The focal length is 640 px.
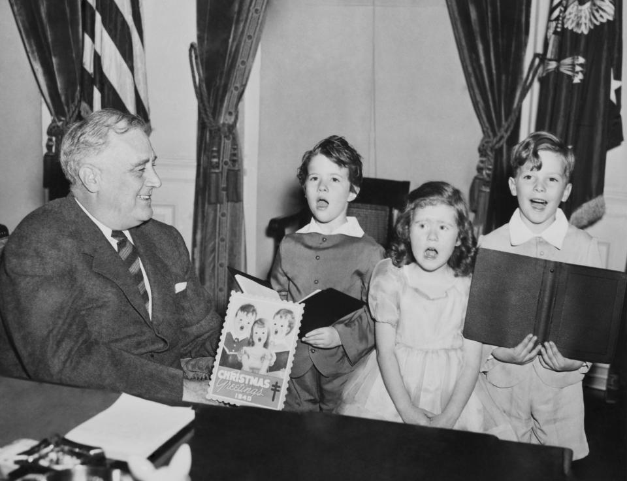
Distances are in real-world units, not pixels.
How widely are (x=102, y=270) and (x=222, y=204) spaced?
2993 mm

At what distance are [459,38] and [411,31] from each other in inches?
19.0

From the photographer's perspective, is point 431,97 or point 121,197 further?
point 431,97

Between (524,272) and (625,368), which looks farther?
(625,368)

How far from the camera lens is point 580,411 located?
259 centimetres

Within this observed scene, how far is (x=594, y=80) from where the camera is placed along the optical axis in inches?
163

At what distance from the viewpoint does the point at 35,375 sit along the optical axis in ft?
6.80

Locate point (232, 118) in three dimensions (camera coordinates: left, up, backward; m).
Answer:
(0.66, 0.98, -5.15)

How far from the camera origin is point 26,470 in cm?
127

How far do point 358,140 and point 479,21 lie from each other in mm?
1330

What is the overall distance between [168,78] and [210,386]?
3.84 metres

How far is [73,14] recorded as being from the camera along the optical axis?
17.1ft

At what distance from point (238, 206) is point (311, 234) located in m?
2.45

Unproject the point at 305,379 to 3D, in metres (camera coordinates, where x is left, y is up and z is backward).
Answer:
(0.04, -0.60, -2.78)

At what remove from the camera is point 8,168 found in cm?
570

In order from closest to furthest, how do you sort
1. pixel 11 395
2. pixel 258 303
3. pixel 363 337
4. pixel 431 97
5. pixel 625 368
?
pixel 11 395 < pixel 258 303 < pixel 363 337 < pixel 625 368 < pixel 431 97

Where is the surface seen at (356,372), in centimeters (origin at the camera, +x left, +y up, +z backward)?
(-18, -55, -267)

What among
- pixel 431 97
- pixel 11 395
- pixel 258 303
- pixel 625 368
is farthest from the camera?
pixel 431 97

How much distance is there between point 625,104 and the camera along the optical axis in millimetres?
4430

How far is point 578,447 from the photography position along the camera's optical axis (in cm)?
261

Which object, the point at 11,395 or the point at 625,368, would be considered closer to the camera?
the point at 11,395

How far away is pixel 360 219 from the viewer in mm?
3922

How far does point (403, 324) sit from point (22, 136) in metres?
4.44
